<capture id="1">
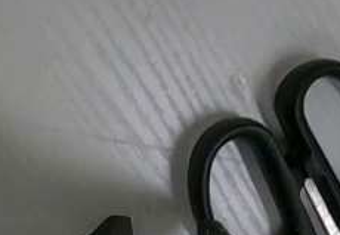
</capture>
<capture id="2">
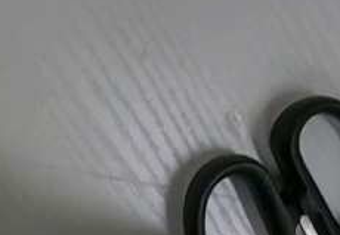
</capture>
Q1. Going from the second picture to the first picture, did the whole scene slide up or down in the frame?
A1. Up.

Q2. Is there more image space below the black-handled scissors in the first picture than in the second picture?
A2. Yes.

